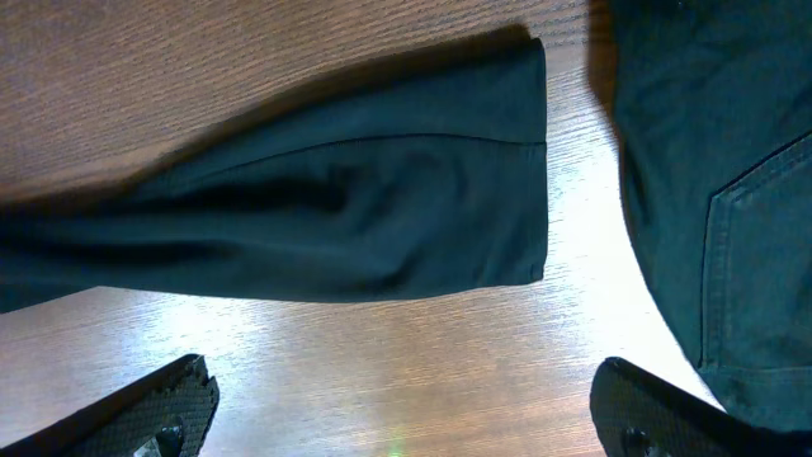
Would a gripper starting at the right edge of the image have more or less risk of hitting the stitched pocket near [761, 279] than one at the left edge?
more
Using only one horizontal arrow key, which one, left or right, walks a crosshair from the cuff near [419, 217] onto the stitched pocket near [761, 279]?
right
